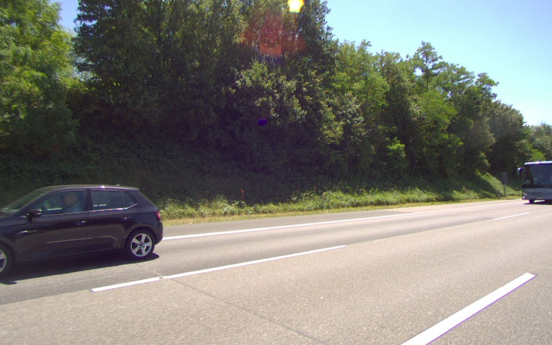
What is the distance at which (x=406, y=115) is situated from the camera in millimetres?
37724

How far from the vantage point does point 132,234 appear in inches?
270

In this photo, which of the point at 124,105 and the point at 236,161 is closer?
the point at 124,105

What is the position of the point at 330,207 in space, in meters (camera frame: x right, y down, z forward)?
(3.42, 2.13, 23.10)

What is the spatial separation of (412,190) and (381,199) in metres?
6.46

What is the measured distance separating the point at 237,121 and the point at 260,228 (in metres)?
12.0

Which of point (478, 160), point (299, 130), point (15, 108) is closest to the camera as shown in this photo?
point (15, 108)

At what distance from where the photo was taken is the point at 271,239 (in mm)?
9659

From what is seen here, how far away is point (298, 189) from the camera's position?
22632mm

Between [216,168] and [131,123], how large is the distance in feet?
18.0

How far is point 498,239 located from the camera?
33.7 ft

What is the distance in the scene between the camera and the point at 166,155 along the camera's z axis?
2080cm

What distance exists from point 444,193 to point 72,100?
103 feet

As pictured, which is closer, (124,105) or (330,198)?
(124,105)

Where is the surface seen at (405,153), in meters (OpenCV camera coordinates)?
(11.58, -1.64, 33.72)

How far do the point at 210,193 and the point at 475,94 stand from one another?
45853 mm

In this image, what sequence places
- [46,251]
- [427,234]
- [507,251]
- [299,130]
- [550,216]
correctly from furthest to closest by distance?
[299,130] > [550,216] > [427,234] > [507,251] > [46,251]

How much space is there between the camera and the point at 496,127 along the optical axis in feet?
201

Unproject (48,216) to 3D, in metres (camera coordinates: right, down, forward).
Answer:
(-3.85, 0.72, 5.90)

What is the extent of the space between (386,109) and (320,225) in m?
27.9

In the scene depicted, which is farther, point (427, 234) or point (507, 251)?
point (427, 234)

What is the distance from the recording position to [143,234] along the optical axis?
23.0ft

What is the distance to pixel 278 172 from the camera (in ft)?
81.8
